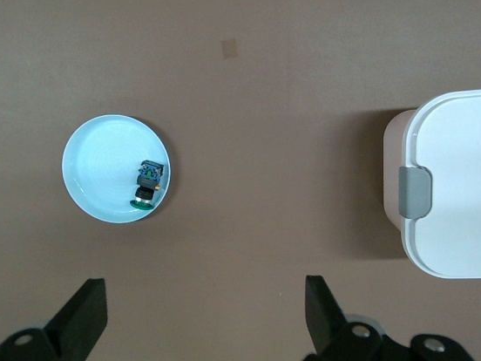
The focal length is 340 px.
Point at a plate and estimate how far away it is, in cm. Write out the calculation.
Position in the image: (97, 173)
Opposite edges: (62, 168), (170, 168)
Apparent size = 170 - 62 = 108 px
True size ≈ 18.4 cm
Depth = focal length * true size / apparent size = 340 * 18.4 / 108 = 57.9 cm
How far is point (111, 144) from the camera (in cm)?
57.4
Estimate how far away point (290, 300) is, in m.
0.597
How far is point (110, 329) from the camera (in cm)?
62.3
